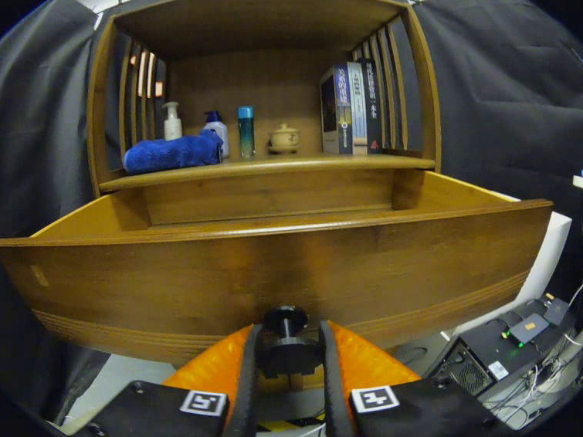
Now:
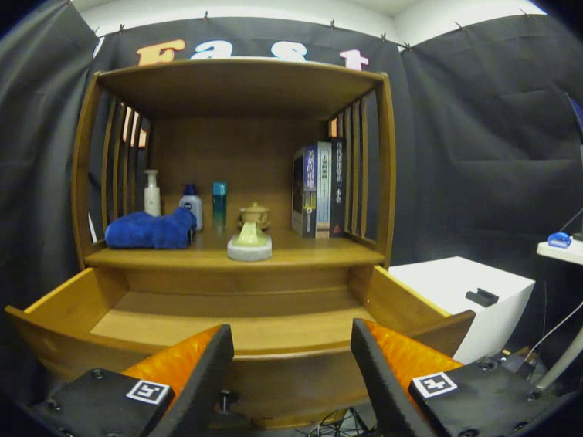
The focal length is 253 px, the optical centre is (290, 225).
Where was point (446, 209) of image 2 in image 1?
[474, 148]
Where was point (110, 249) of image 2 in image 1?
[129, 175]
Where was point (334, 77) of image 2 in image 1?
[357, 2]
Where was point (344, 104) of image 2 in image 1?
[369, 32]
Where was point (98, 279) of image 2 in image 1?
[116, 208]
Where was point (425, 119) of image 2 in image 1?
[445, 61]
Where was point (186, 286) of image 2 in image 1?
[216, 210]
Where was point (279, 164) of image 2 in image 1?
[305, 91]
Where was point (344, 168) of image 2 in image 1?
[377, 87]
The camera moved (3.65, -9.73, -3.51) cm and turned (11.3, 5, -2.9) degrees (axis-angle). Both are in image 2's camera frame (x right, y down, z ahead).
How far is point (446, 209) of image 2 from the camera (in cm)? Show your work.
Same point in image 1: (474, 148)
Lens distortion: too large to triangulate
Depth ~ 114.4 cm
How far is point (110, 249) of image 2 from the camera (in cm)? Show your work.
Same point in image 1: (129, 175)
Lens distortion: too large to triangulate
Depth ~ 41.2 cm
